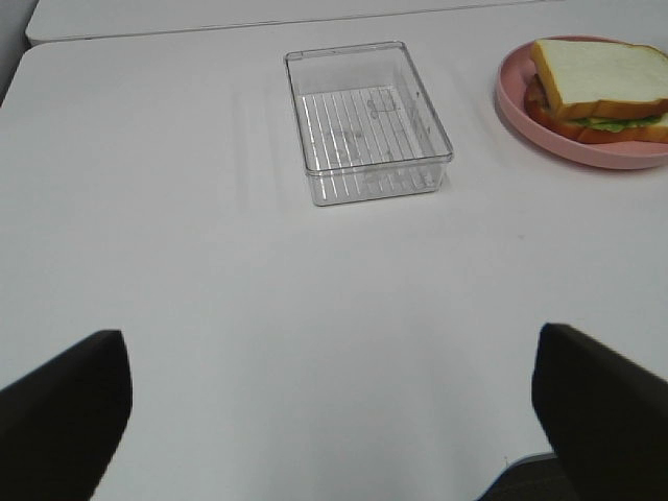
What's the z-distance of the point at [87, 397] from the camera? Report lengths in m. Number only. 0.100
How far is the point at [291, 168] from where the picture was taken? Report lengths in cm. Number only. 51.2
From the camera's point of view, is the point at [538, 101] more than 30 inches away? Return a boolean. false
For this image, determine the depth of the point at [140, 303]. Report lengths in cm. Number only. 41.2
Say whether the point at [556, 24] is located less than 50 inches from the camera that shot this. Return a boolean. true
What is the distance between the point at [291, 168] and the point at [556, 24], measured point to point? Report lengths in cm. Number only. 43.1
